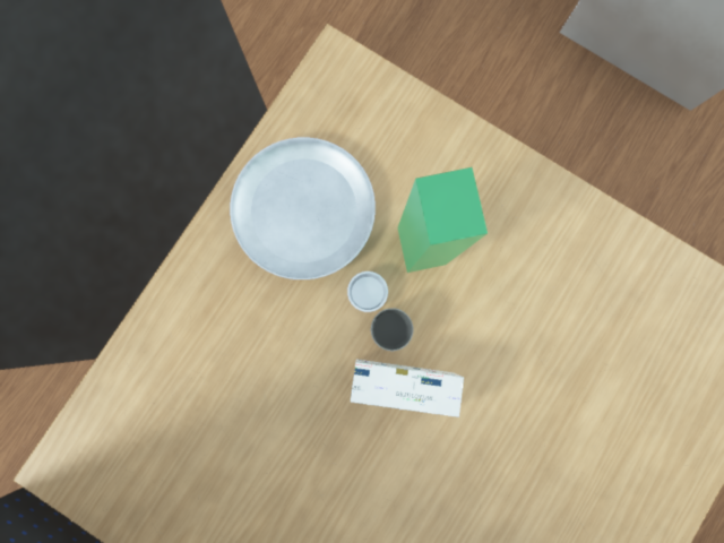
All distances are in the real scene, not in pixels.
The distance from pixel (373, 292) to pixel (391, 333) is 6.1cm.
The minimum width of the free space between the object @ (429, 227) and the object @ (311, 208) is 3.4cm.
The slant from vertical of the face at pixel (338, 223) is 90 degrees.
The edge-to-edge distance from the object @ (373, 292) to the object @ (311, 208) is 2.0cm.
